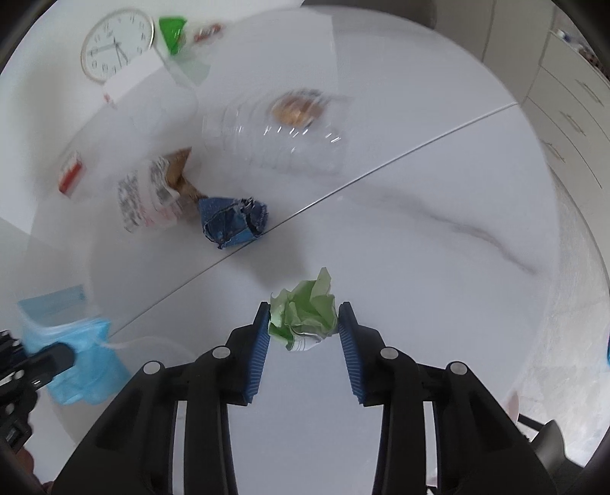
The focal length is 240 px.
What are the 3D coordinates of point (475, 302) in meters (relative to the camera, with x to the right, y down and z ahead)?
(0.125, 0.038, 0.136)

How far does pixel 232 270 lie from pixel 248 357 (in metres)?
0.107

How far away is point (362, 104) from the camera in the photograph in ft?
0.706

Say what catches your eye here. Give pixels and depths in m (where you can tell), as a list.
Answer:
- printed clear wrapper (149, 198)
- crumpled blue wrapper (232, 221): 0.162 m
- clear plastic bottle (282, 133)
- crumpled green paper (305, 313): 0.100 m

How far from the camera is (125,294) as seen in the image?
18.3 cm

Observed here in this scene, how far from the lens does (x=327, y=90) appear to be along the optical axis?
0.232 metres

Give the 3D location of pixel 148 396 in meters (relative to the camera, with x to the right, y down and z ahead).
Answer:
(-0.046, 0.043, 0.048)

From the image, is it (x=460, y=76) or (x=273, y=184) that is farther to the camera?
(x=460, y=76)

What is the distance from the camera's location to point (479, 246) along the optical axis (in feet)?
0.485

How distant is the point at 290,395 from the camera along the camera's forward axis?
5.39 inches

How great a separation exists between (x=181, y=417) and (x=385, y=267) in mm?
186

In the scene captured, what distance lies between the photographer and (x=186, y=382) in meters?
0.063

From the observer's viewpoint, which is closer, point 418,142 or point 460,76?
point 418,142

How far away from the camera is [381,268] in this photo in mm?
156

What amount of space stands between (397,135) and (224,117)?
0.200 m

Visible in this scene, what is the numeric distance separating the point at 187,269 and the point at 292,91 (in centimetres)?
23.4

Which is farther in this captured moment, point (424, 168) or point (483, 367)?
point (424, 168)

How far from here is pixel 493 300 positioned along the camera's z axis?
0.133 meters
